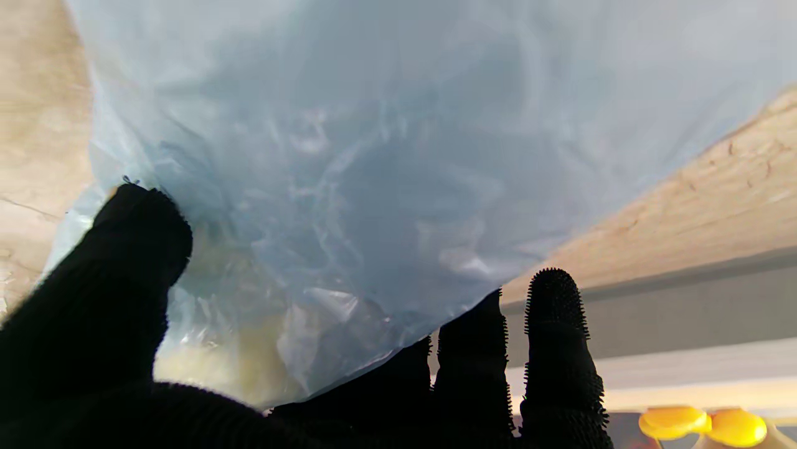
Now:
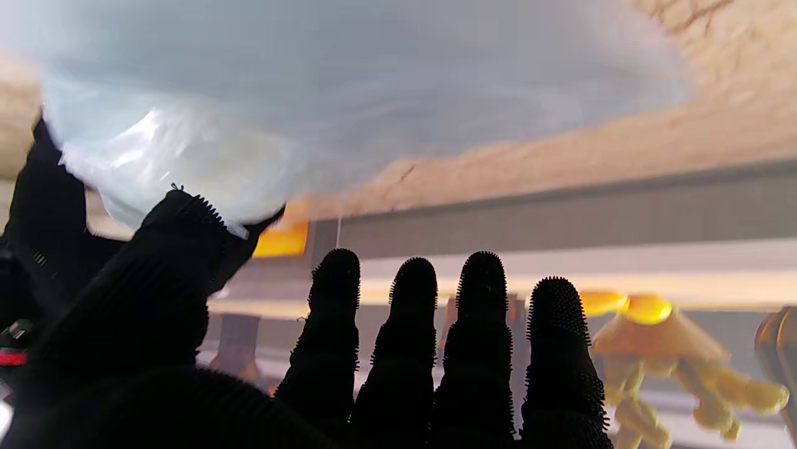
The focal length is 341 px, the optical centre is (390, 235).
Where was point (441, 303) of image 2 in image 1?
hidden
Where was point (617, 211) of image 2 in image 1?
[666, 309]
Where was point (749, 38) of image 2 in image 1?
[778, 151]
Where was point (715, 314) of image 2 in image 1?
out of view
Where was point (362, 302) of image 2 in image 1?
hidden
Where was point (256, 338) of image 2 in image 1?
out of view
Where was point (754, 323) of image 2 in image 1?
out of view
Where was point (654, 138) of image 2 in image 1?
[689, 238]
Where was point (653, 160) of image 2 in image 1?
[692, 255]
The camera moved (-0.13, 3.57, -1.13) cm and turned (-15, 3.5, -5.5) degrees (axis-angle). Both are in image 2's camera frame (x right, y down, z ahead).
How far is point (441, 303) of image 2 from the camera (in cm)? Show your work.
In image 1: hidden, so can't triangulate
Depth ~ 48.3 cm
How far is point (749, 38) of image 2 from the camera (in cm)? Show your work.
In image 1: (778, 151)
Lens distortion: too large to triangulate
Depth ~ 16.8 cm
